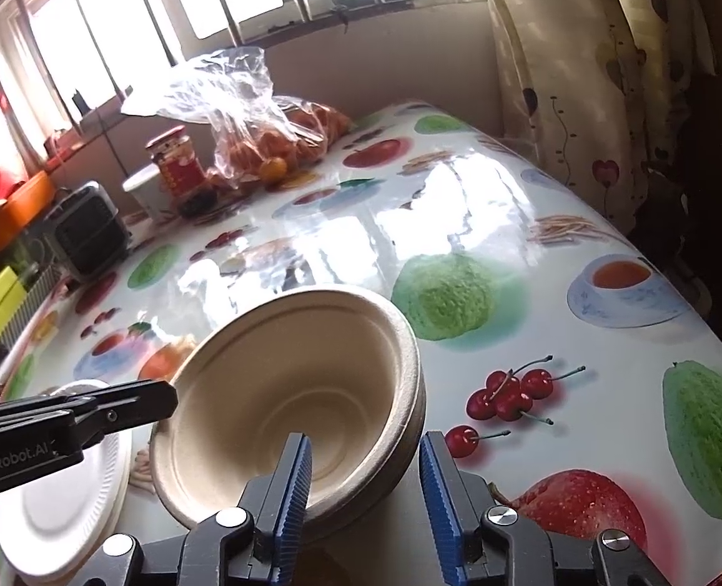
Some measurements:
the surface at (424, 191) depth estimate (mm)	373
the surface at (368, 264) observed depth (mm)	307
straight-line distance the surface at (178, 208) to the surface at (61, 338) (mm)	258
